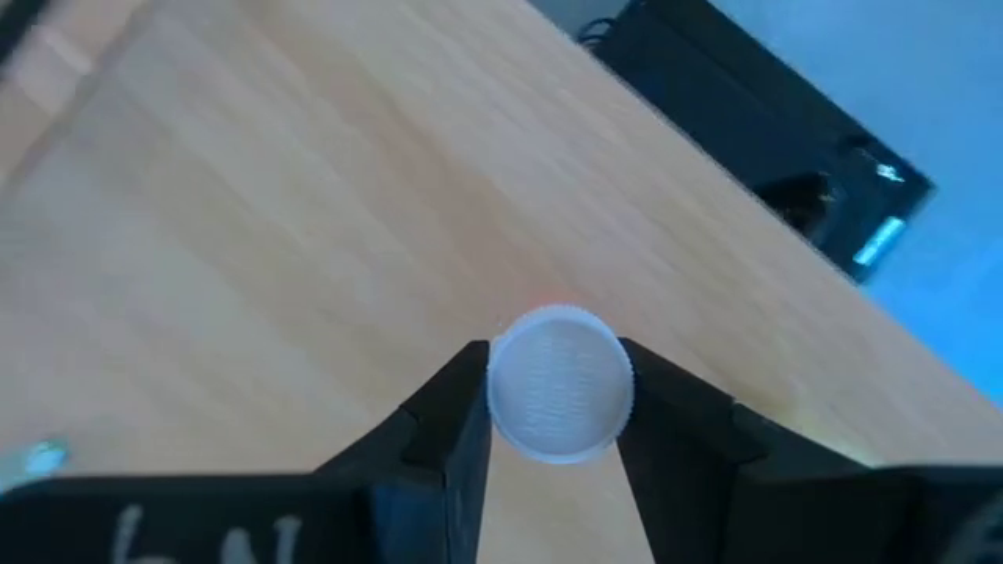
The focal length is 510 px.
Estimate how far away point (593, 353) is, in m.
0.088
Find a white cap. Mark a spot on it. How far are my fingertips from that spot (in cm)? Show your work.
Where the fingertips would meet: pixel (550, 368), depth ≈ 10.9 cm
White cap: pixel (558, 365), depth ≈ 8.9 cm
Forward = object depth - fingertip depth = 8.9 - 10.9 = -2.0 cm
Right of the fingertips ≈ -0.1 cm
Down from the fingertips ≈ -0.4 cm
Total distance = sqrt(forward^2 + right^2 + down^2) = sqrt((-2.0)^2 + (-0.1)^2 + (-0.4)^2) = 2.0 cm
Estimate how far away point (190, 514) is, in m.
0.034
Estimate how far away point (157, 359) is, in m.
0.172
